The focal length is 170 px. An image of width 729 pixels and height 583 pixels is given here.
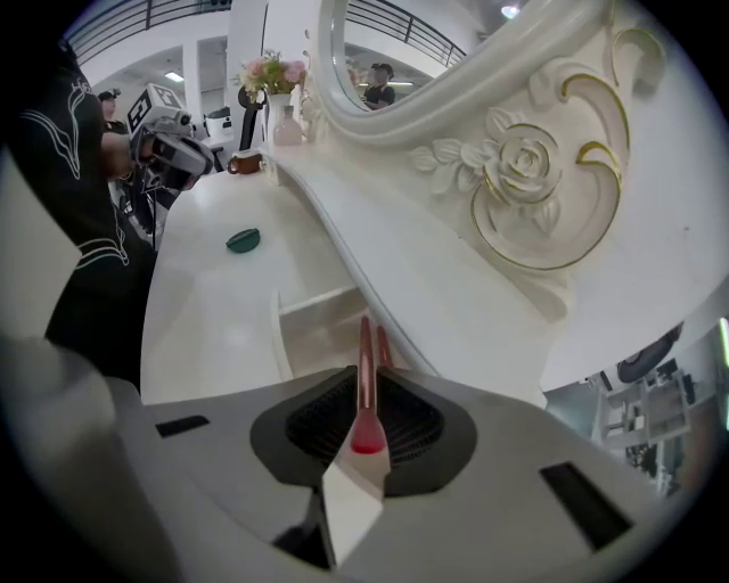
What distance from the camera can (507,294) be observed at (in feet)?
0.469

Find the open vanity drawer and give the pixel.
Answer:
(280, 336)

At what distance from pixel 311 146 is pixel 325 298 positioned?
45.3cm

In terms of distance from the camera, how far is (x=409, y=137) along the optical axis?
163 mm

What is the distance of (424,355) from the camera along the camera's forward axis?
3.95 inches

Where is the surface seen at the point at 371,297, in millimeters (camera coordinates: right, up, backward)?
(3, -8, -121)

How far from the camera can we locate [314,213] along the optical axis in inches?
12.75

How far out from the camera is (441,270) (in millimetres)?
148

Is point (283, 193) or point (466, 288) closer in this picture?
point (466, 288)

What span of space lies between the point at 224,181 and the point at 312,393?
64.3cm

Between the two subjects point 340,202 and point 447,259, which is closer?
point 447,259

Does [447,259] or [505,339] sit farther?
[447,259]

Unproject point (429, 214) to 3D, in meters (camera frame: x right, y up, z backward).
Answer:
(0.077, 0.090, -0.198)

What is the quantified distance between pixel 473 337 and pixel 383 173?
9.73 inches

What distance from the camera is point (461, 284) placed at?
14.4cm

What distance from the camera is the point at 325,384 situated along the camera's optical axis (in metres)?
0.083

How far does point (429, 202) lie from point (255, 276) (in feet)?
0.820

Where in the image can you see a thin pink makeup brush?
(365, 362)

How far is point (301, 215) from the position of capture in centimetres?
31.4
